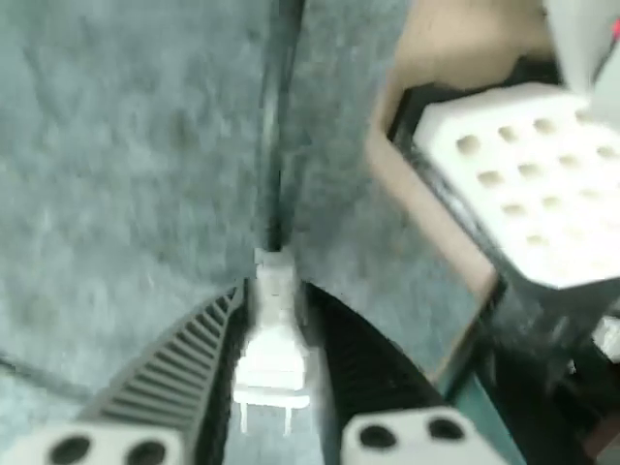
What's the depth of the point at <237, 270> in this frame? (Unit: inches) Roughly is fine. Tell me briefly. The point at <237, 270> lies at roughly 5 inches from the camera.
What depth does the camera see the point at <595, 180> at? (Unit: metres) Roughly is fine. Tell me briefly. From where the picture was taken, the point at <595, 180> is about 0.11 metres away.
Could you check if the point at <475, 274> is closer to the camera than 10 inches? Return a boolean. true
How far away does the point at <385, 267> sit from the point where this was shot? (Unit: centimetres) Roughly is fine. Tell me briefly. The camera is separated from the point at <385, 267> by 13 centimetres.
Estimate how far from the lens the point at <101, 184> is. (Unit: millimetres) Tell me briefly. The range from the camera to the point at <101, 184> is 124 millimetres.
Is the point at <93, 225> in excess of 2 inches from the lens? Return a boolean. true
